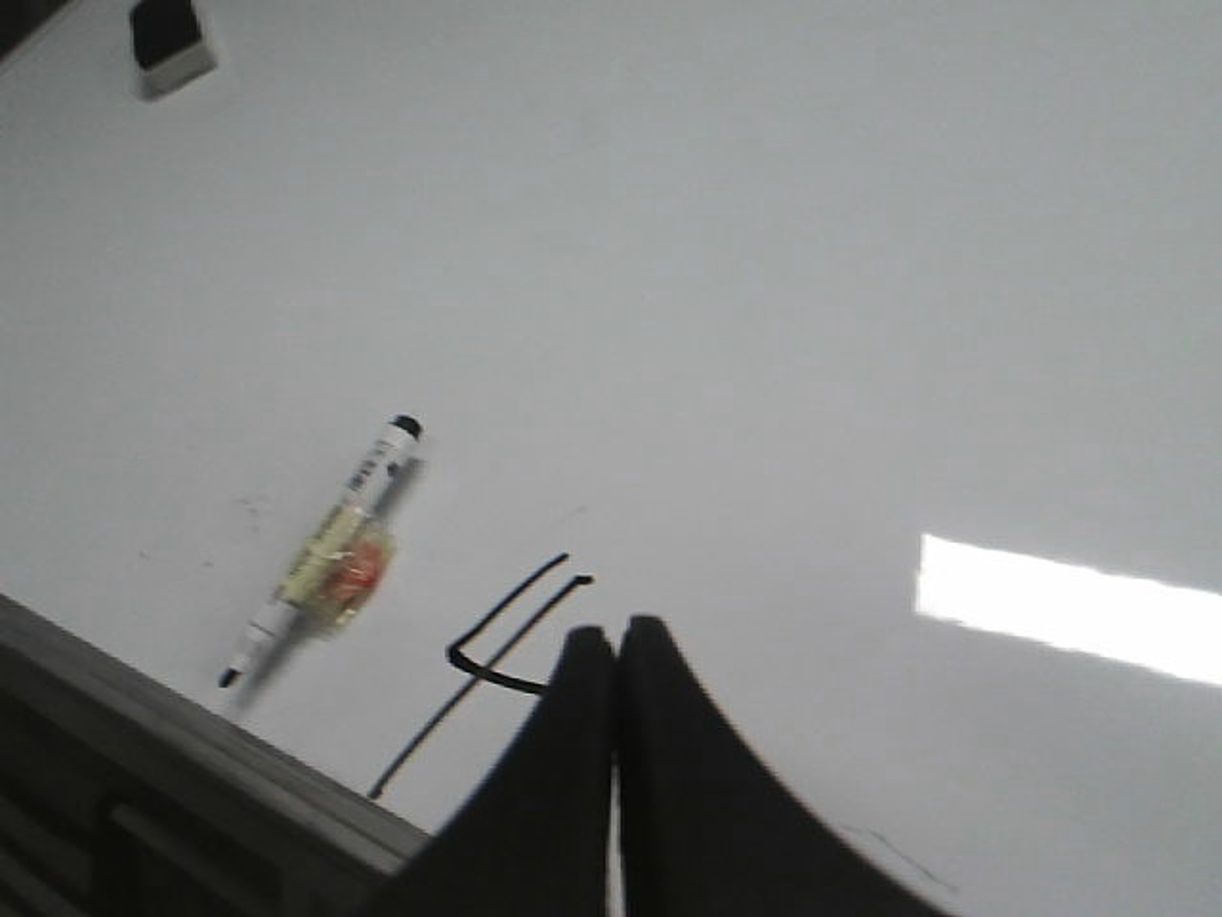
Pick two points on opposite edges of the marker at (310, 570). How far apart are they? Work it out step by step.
Real size ≈ 13.0 cm
Endpoints: (233, 682), (415, 420)
Apparent size = √((415 − 233)² + (682 − 420)²) = 319 px
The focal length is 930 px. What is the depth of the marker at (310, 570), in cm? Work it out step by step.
Distance = focal length × real size / apparent size = 930 × 13.0 / 319 = 37.9 cm
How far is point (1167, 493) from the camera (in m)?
0.319
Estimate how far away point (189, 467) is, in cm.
47.2
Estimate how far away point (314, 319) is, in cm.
51.2
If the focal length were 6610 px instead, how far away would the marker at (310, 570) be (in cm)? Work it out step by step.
Distance = focal length × real size / apparent size = 6610 × 13.0 / 319 = 269.4 cm
